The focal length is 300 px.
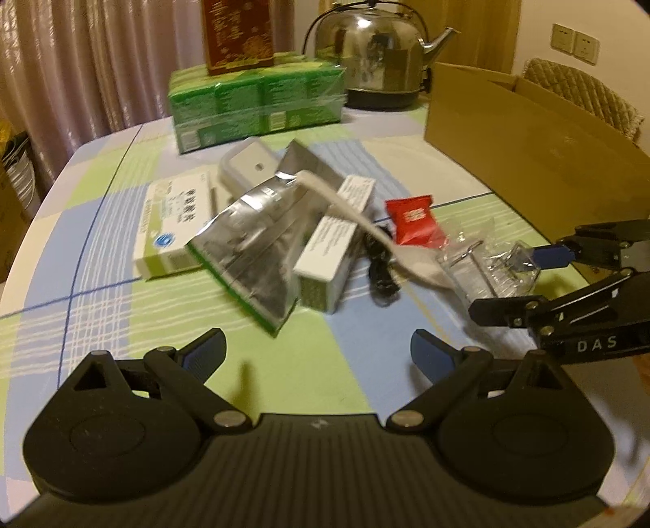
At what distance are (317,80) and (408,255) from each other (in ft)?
1.003

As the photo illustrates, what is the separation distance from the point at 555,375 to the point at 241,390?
0.159 metres

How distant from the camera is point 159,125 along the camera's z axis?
479 millimetres

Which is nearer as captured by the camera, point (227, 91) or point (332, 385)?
point (332, 385)

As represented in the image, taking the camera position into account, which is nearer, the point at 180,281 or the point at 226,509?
the point at 226,509

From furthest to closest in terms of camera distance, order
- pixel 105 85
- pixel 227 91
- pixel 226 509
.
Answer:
1. pixel 105 85
2. pixel 227 91
3. pixel 226 509

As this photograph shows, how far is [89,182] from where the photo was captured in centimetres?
34.0

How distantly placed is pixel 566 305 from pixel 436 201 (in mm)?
208

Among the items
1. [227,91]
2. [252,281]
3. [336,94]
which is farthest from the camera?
[336,94]

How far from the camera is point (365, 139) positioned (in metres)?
0.405

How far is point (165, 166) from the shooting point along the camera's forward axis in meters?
0.356

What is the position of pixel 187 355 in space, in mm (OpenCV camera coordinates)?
(-47, 35, 97)

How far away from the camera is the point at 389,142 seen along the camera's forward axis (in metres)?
0.400

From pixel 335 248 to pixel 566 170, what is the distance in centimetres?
24.1

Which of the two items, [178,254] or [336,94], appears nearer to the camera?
[178,254]

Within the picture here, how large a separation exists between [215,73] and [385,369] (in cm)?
43.6

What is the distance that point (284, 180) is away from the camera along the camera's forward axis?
20.8 cm

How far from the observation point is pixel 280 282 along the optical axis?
19.8cm

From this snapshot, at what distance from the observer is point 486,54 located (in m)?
0.657

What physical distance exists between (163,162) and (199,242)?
0.862ft

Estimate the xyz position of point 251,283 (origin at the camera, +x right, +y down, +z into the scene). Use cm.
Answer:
(-4.3, 1.6, 18.8)

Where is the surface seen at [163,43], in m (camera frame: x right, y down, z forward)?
(-0.670, -0.921, 0.923)

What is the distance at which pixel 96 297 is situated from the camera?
8.14 inches
